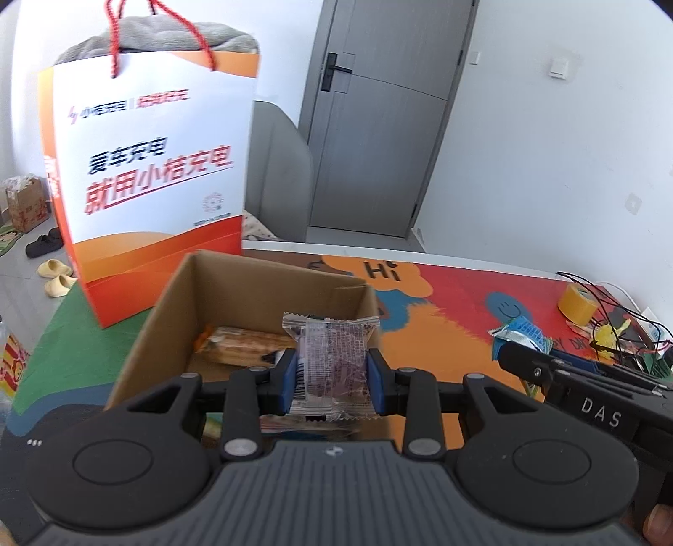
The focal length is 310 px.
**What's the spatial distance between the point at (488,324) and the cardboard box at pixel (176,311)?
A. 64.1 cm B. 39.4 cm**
B.

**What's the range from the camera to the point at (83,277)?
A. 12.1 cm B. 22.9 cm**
B.

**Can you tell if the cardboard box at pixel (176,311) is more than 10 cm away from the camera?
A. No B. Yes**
B.

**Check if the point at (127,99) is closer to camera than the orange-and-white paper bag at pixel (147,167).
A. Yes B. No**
A.

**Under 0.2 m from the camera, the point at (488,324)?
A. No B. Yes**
A.

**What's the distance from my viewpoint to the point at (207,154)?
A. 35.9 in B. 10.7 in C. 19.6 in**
B.

